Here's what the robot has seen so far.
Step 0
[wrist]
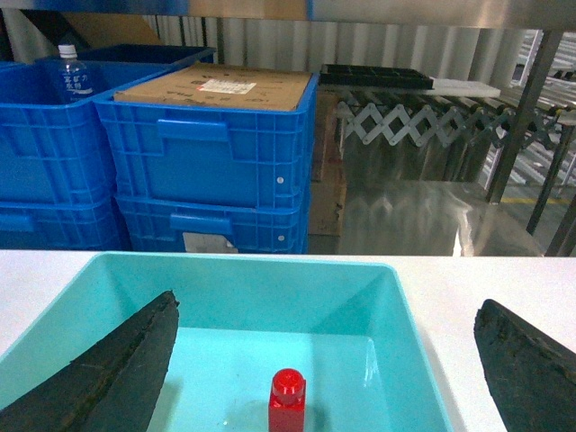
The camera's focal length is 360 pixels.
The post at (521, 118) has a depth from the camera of 1.151 meters.
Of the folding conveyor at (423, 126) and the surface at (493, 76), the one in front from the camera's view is the folding conveyor at (423, 126).
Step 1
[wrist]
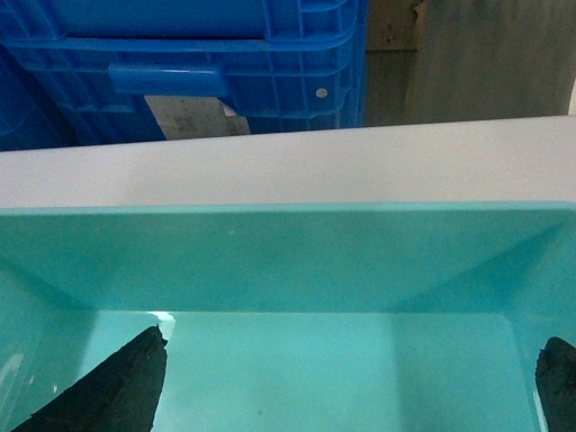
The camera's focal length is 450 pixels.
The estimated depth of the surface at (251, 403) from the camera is 0.246 meters.
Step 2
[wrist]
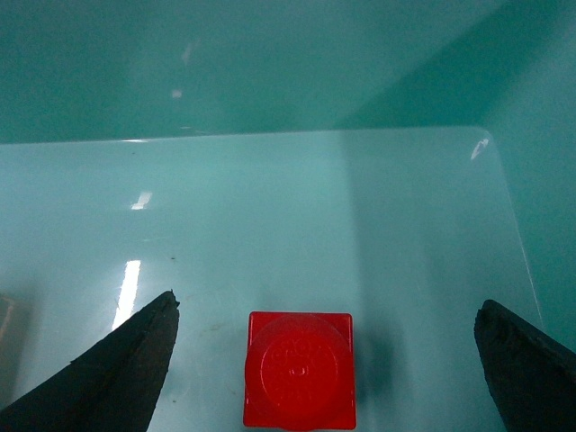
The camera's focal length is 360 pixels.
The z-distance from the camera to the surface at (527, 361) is 0.080 meters.
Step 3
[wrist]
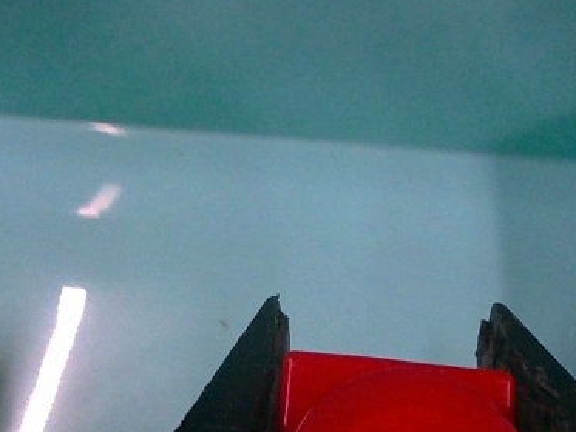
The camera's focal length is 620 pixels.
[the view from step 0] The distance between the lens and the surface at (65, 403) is 0.063 meters.
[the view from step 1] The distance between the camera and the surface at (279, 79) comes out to 0.396 meters.
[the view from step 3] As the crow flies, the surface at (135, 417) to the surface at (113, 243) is 0.049 meters.
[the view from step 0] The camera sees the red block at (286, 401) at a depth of 0.290 meters.
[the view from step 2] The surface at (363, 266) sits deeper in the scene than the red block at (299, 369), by 0.041 meters.
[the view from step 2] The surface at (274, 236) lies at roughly 0.154 meters from the camera.
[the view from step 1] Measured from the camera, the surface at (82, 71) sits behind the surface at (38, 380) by 0.150 meters.
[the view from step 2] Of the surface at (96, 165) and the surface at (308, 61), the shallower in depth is the surface at (308, 61).
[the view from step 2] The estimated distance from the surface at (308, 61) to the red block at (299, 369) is 0.105 meters.
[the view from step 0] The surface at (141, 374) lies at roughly 0.079 meters from the camera.
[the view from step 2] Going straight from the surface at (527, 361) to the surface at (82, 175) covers 0.180 meters.
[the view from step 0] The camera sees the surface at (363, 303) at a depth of 0.387 meters.
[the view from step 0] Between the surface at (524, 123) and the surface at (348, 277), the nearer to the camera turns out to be the surface at (348, 277).
